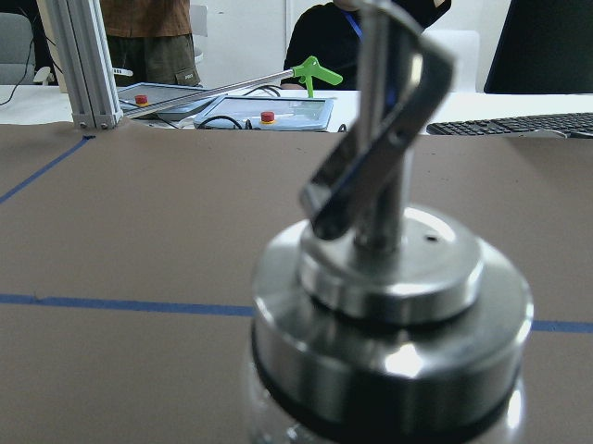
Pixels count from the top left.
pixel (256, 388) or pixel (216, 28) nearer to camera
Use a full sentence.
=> Between pixel (256, 388) and pixel (216, 28), the one closer to the camera is pixel (256, 388).
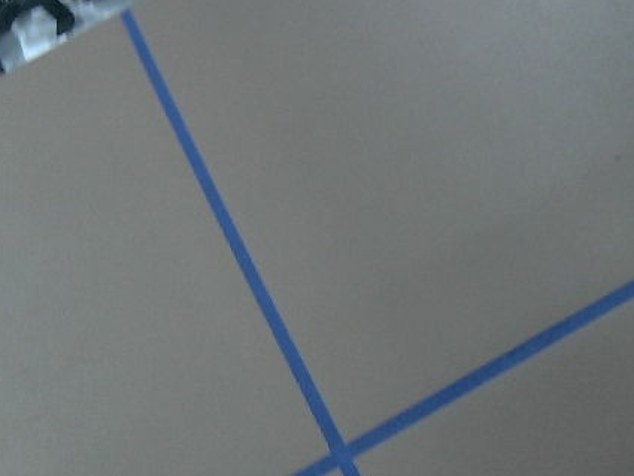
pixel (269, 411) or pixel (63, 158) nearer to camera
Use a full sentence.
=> Between pixel (269, 411) and pixel (63, 158), the one closer to the camera is pixel (269, 411).
